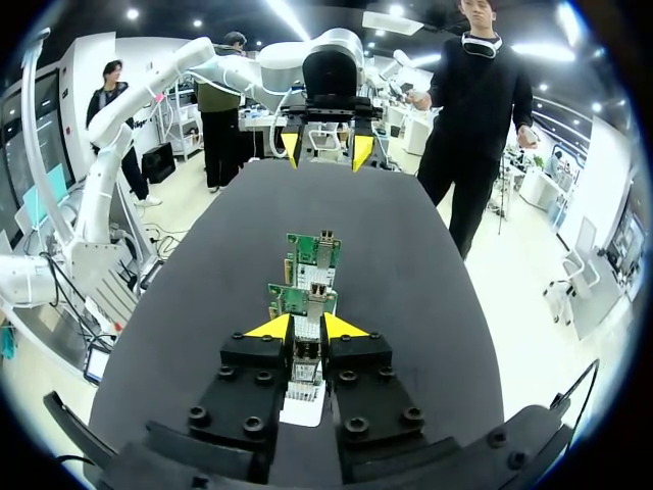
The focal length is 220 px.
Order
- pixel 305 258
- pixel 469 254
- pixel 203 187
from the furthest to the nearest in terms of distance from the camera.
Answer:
pixel 203 187 > pixel 469 254 > pixel 305 258

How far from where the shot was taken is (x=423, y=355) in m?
0.27

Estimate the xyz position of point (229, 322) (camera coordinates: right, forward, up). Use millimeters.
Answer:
(-137, 311, -135)

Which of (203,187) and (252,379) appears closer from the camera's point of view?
(252,379)

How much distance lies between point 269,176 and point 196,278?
1.510ft

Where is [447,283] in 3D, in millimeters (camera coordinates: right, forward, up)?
(270, 372, -91)

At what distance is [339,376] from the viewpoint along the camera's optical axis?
0.07m

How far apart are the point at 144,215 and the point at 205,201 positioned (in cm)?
81.4

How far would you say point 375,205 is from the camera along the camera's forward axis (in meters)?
0.58

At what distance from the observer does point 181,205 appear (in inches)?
80.08

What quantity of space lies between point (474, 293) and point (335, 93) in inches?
17.57

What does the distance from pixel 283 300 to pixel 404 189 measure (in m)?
0.62

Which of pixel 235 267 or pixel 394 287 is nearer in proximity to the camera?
pixel 394 287

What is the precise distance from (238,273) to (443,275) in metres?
0.41

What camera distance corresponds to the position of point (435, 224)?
0.53 meters

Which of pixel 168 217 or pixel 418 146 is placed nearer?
pixel 168 217

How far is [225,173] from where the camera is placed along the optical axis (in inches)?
86.16

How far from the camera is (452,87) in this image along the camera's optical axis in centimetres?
62.9

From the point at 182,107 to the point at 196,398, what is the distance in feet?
13.41

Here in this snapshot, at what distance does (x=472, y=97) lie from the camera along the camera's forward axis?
1.889 feet

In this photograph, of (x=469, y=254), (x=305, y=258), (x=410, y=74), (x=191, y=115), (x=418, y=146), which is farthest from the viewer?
(x=410, y=74)

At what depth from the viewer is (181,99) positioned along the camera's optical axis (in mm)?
2817

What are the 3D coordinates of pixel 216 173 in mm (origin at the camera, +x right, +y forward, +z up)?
(-1090, 2166, 732)
